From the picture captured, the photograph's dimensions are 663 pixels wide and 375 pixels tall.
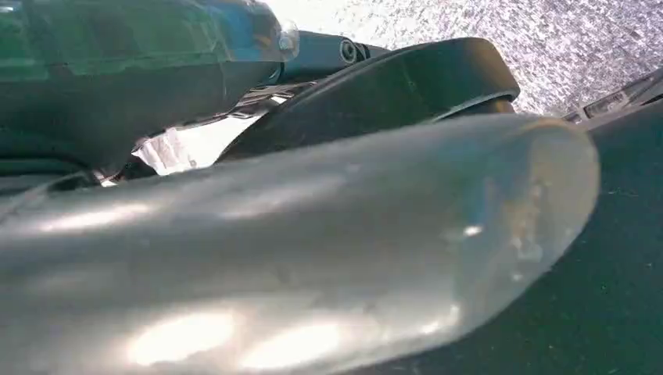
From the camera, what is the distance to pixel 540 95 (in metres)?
0.330

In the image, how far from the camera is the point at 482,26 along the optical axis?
35.6cm

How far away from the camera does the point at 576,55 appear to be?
0.302 metres

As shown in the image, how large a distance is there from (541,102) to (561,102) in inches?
0.70

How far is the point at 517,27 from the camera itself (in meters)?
0.332

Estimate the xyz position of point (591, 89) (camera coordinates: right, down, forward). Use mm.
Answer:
(230, -91, 299)

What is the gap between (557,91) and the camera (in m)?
0.319

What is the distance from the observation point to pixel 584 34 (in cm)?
29.5

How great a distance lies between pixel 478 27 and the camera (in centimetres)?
35.9

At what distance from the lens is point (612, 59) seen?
0.284 m

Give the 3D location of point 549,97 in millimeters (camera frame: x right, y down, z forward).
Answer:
(207, -90, 325)

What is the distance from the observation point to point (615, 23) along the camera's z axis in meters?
0.278

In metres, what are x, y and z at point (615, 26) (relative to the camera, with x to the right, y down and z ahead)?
(0.234, -0.137, 0.279)
